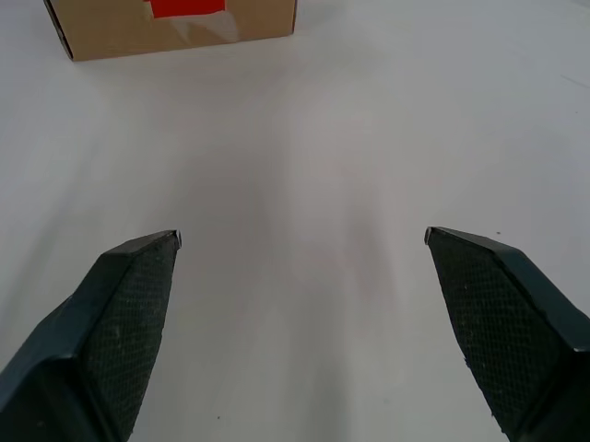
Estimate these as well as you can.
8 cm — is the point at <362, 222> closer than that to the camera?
No
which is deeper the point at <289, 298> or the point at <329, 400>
The point at <289, 298>
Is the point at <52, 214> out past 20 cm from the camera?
No
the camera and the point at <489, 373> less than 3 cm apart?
No
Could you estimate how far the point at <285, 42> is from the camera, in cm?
Approximately 27.6 cm
